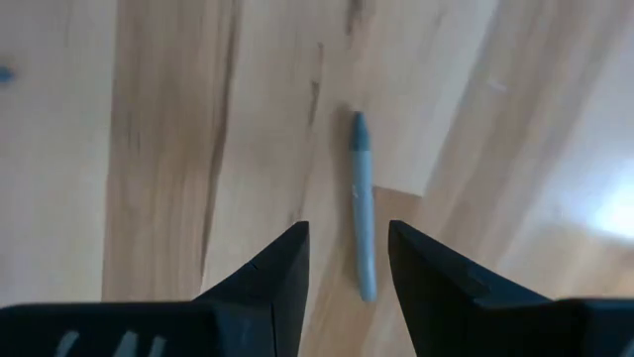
claw tip to the grey-blue crayon @ (360, 142) distance: 0.041 meters
